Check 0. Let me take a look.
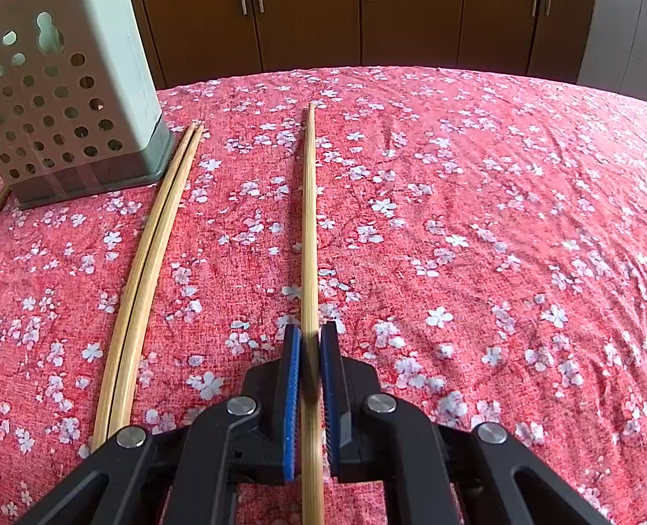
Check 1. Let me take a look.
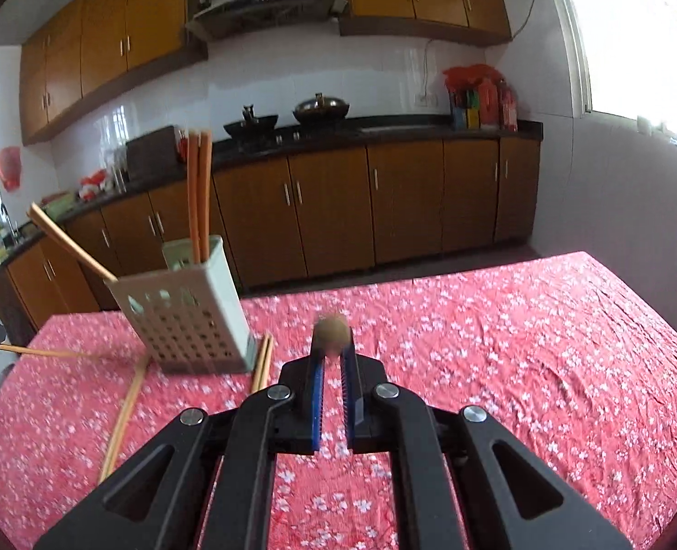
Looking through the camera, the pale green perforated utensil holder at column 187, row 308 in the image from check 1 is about 240 mm away.
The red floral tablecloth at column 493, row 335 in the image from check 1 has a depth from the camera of 301 mm.
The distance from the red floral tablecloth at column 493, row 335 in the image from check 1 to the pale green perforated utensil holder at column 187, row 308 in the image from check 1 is 340 mm.
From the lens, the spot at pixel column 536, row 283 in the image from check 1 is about 374 mm away.
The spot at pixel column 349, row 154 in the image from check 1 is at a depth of 1251 mm.
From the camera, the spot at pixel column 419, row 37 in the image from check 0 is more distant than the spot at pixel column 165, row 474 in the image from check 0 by 1079 mm.
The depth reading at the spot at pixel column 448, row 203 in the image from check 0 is 176 mm.
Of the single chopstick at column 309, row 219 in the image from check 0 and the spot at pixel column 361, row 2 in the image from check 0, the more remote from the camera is the spot at pixel column 361, row 2 in the image from check 0.
